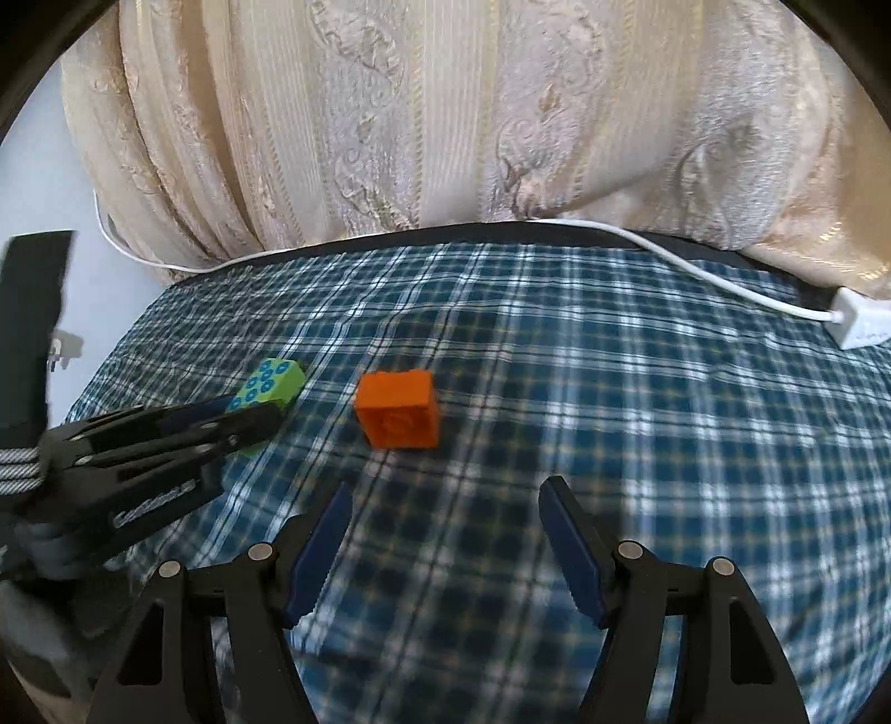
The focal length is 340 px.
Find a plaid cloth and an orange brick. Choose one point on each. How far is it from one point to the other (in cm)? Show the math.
Plaid cloth: pixel (710, 423), depth ≈ 13.2 cm
Orange brick: pixel (397, 411), depth ≈ 13.8 cm
Offset in the image plane ≈ 15.0 cm
Depth offset = 13.8 - 13.2 = 0.6 cm
Straight-line distance = √(offset in the image plane² + depth offset²) = √(15.0² + 0.6²) = 15.0 cm
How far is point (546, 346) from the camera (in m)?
0.19
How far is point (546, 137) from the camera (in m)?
0.21
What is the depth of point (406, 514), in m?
0.14
